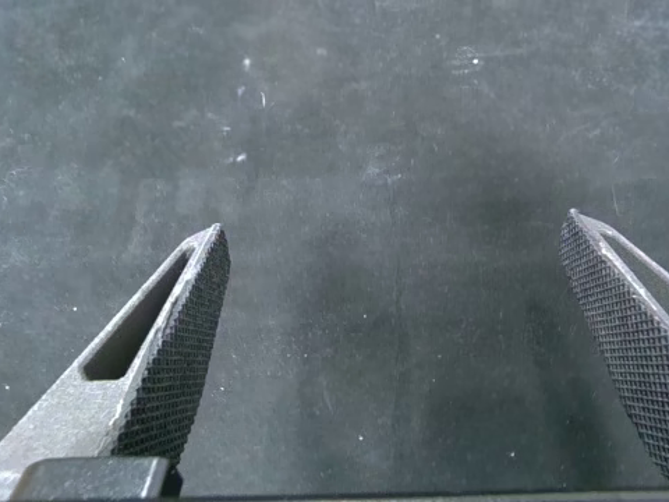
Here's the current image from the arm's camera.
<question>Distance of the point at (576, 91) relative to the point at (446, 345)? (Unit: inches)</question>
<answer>5.8 in</answer>
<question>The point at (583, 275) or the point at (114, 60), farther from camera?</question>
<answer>the point at (114, 60)</answer>
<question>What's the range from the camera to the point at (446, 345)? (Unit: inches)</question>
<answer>7.0 in</answer>
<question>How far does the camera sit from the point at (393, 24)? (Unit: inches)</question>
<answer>10.0 in</answer>
